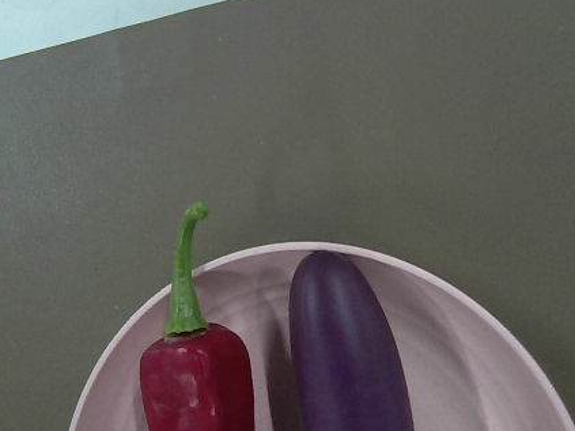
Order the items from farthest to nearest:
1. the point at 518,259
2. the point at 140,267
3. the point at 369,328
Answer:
the point at 140,267 → the point at 518,259 → the point at 369,328

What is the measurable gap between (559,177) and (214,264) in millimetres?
139

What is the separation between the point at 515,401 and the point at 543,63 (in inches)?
5.19

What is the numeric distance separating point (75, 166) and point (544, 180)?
0.699 ft

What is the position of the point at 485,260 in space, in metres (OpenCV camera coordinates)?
(0.078, 0.018, 0.251)

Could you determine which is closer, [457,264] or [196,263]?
[457,264]

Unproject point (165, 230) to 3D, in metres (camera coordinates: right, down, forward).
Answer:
(-0.057, 0.007, 0.291)

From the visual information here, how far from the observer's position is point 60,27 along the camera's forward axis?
1.405 feet

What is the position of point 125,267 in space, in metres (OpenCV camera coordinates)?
(-0.076, 0.024, 0.293)

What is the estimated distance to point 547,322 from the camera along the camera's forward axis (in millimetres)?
242

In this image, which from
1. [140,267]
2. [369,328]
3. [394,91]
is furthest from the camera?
[140,267]

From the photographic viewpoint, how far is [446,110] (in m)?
0.262

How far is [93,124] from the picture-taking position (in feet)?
1.010

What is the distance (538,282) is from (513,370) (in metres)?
0.041

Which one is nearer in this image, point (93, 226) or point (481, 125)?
point (481, 125)

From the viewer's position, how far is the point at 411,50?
27.0 centimetres

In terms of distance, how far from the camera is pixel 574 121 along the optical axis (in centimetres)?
24.8

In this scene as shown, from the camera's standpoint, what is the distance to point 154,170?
0.296 metres

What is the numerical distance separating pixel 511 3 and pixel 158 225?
18.0 centimetres

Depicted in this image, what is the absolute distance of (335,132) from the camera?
0.900 feet

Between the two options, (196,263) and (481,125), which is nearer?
(481,125)

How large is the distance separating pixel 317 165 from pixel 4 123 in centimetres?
16.8

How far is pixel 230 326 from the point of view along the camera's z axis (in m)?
0.268
